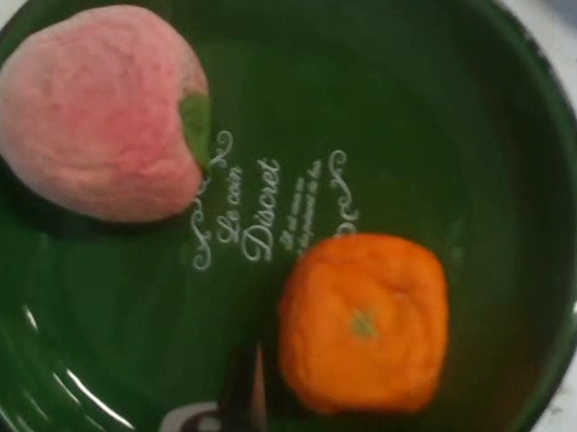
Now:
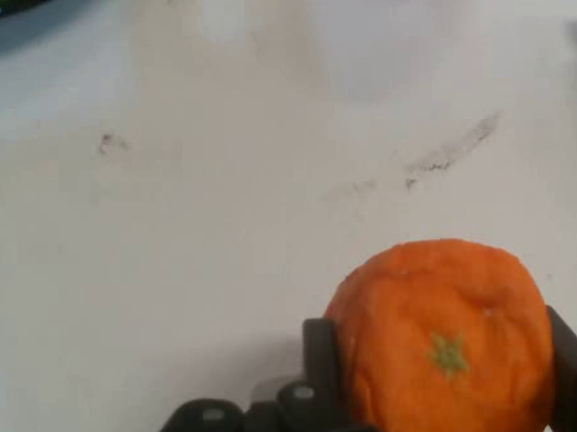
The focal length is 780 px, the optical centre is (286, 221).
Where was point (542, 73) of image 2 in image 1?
out of view
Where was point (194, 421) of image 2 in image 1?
on the gripper
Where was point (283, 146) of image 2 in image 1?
out of view
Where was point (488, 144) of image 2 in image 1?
out of view
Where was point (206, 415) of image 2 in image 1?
on the gripper
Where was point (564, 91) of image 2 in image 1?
out of view
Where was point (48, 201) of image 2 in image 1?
out of view
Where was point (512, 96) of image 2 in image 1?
out of view
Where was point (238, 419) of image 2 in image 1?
on the gripper
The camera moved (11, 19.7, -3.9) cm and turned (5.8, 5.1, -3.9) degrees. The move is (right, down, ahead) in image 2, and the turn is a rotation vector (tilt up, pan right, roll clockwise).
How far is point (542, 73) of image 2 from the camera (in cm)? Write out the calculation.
Match in image 1: out of view, so can't triangulate
Depth by eye ≈ 32.2 cm
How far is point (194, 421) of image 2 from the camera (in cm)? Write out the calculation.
Match in image 1: it moves with the camera, so can't triangulate
Depth by eye ≈ 12.9 cm
